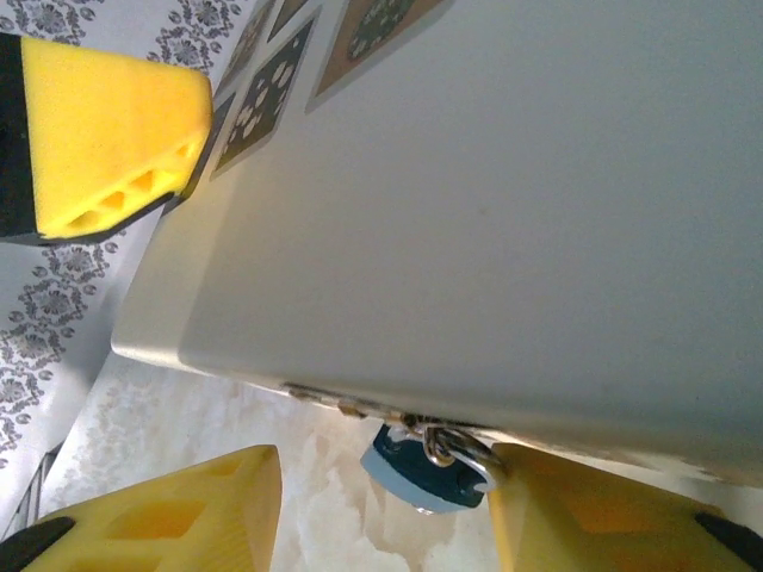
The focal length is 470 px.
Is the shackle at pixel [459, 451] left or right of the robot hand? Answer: right
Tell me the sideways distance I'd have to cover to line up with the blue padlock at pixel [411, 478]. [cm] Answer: right 0.5 cm
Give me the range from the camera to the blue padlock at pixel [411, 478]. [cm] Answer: about 8.3 cm
